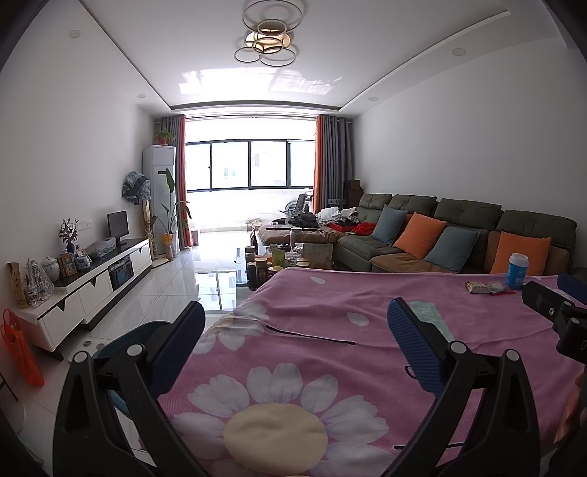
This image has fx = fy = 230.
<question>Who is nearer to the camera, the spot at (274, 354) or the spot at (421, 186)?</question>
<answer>the spot at (274, 354)</answer>
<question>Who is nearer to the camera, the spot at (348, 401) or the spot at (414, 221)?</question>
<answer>the spot at (348, 401)</answer>
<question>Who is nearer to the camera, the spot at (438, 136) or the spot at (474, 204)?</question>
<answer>the spot at (474, 204)</answer>
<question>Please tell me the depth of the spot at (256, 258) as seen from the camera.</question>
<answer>roughly 1.3 meters</answer>
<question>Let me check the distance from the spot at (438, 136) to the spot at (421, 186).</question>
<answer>roughly 0.6 meters</answer>
